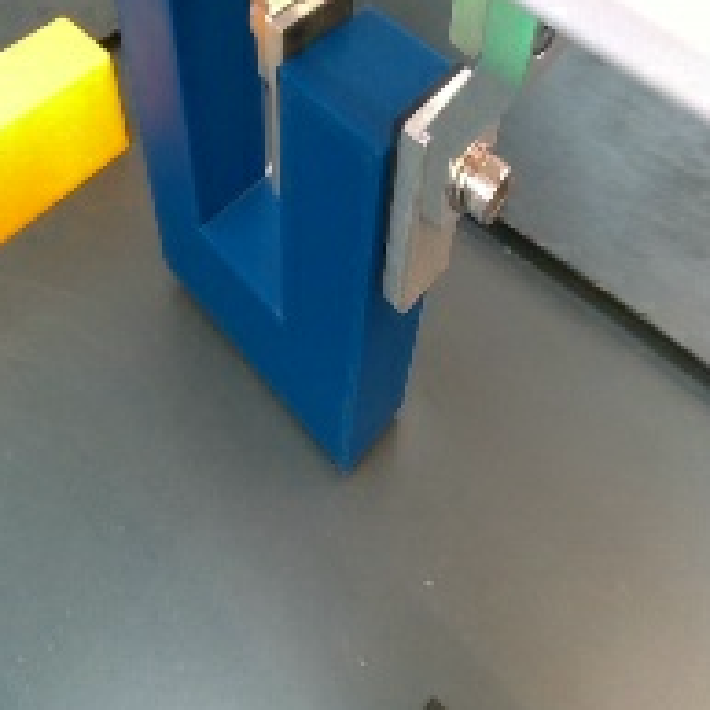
Who's closer to the camera, the spot at pixel (174, 207) or the spot at pixel (557, 660)?
the spot at pixel (557, 660)
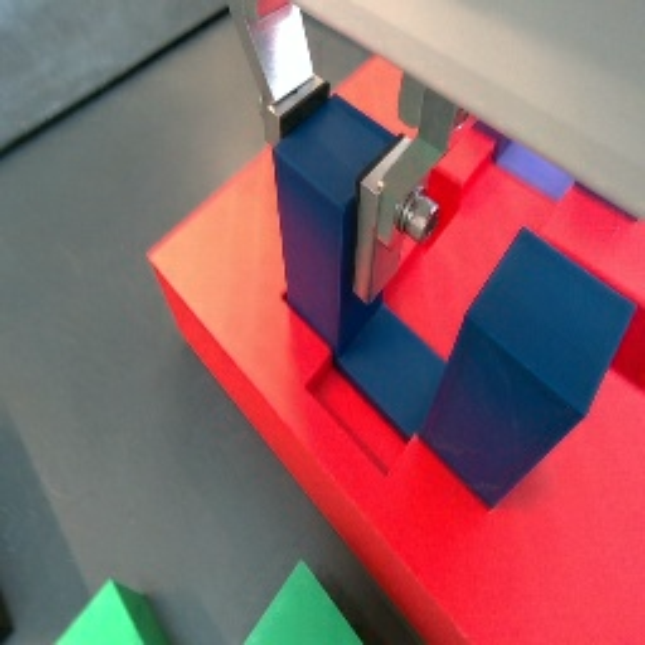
Who's closer to the camera, the spot at pixel (384, 303) or the spot at pixel (76, 306)?
the spot at pixel (384, 303)
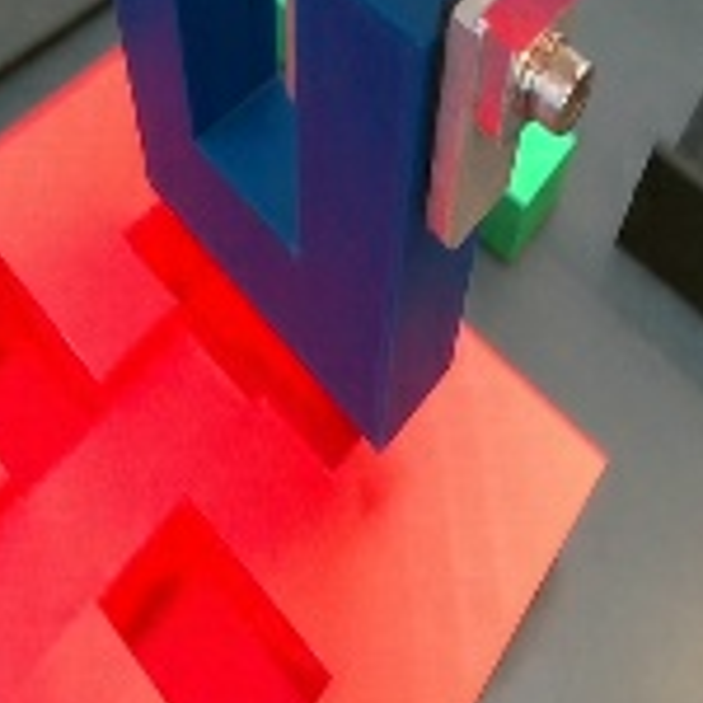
Who's closer to the camera, the spot at pixel (335, 175) or the spot at pixel (335, 681)?
the spot at pixel (335, 175)
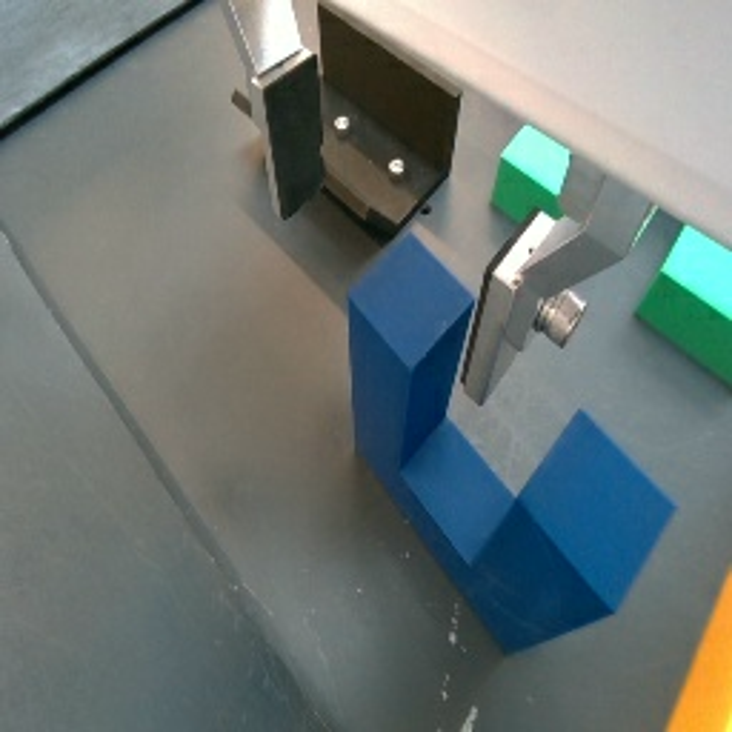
Who's closer to the camera, the spot at pixel (704, 661) or the spot at pixel (561, 115)?
the spot at pixel (561, 115)
